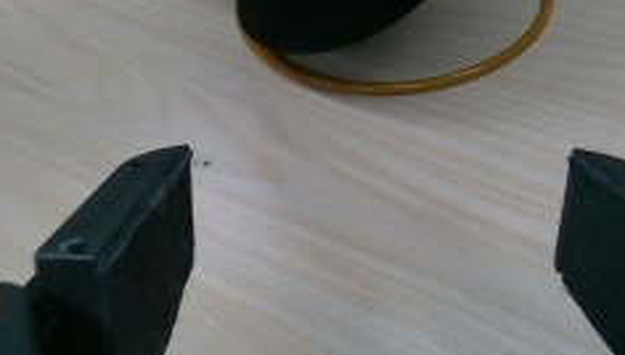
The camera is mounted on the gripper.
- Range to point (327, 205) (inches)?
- 8.4 inches
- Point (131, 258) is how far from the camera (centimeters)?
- 7.4 centimeters
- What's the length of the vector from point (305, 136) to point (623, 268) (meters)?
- 0.162 meters
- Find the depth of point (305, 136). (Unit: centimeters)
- 23.6 centimeters
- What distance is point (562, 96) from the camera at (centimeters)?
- 23.3 centimeters
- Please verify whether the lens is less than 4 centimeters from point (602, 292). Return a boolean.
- false
